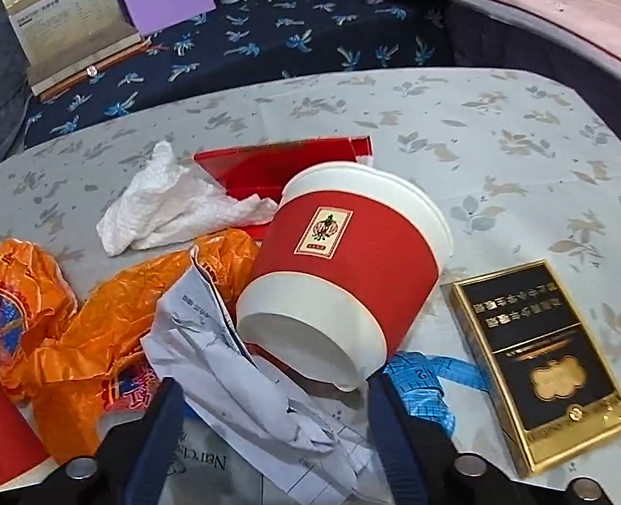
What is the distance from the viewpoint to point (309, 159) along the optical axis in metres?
0.21

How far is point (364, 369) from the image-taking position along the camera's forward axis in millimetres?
138

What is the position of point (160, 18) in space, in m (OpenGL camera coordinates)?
(-0.276, 0.457, -0.670)

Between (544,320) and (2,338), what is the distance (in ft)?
0.96

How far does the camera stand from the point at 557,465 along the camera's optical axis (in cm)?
12.9

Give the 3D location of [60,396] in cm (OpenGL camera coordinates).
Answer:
(-11.2, -6.3, -15.4)

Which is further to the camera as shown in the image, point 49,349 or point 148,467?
point 49,349

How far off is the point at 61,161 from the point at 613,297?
0.45 meters

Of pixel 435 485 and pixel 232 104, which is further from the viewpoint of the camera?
pixel 232 104

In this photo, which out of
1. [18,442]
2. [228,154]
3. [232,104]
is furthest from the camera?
[232,104]

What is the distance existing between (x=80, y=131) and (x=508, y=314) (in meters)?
0.43

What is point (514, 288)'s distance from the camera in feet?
0.57

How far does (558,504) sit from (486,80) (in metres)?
0.36

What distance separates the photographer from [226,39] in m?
0.57

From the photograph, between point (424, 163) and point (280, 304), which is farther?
point (424, 163)

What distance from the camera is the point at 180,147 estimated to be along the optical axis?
0.32 meters

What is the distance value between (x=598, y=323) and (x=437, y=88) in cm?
23.5

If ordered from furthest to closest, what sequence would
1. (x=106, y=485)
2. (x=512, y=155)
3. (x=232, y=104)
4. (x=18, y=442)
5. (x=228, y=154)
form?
1. (x=232, y=104)
2. (x=512, y=155)
3. (x=228, y=154)
4. (x=18, y=442)
5. (x=106, y=485)

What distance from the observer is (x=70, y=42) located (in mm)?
628

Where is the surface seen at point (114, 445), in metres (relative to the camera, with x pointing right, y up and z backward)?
(-0.044, -0.043, -0.079)

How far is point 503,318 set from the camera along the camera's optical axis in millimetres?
165

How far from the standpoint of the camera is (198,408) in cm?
15.3

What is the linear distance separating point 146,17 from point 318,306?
775 mm
